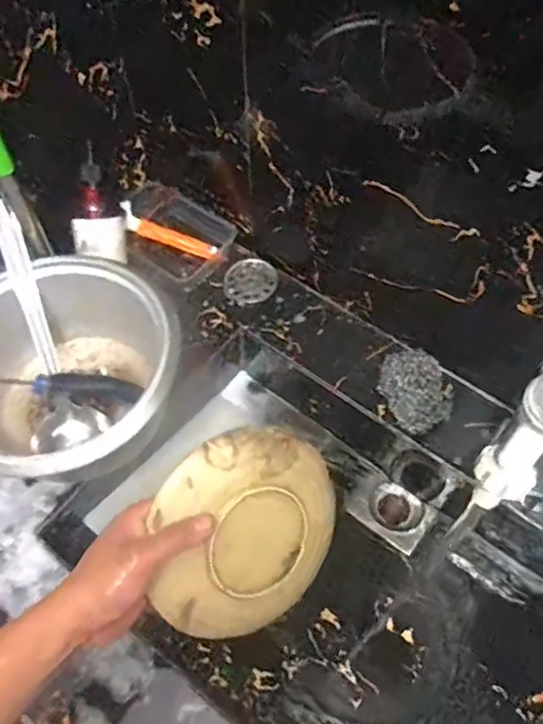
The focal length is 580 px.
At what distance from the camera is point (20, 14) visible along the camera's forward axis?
0.574 metres

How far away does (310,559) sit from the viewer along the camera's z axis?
518 mm

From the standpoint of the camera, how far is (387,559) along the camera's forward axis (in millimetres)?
697

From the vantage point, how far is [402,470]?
2.514ft

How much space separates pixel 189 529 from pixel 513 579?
0.448 metres

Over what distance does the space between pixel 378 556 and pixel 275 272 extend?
38.7 centimetres

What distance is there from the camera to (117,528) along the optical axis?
43.7 centimetres

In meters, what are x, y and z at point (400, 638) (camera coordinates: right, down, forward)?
(0.145, 0.310, 0.635)

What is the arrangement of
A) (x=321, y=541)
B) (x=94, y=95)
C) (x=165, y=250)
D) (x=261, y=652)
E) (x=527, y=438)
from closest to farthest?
(x=527, y=438) → (x=321, y=541) → (x=261, y=652) → (x=94, y=95) → (x=165, y=250)

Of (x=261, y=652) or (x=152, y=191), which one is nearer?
(x=261, y=652)

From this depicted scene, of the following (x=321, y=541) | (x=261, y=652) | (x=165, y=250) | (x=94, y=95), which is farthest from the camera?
(x=165, y=250)

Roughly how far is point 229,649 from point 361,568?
0.180 metres

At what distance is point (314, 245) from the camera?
74.1cm

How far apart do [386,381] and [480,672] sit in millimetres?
336

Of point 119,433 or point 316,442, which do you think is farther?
point 316,442

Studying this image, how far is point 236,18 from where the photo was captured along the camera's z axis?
74.2 cm

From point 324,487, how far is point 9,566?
34.0 cm

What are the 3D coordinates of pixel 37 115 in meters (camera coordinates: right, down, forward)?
(-0.257, -0.270, 0.653)

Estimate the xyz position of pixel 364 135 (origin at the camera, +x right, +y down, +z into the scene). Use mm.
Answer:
(128, -311, 814)

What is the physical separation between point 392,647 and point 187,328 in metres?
0.453

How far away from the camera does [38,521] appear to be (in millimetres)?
611

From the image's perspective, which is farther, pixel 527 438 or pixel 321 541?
pixel 321 541

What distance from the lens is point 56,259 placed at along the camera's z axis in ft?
2.146
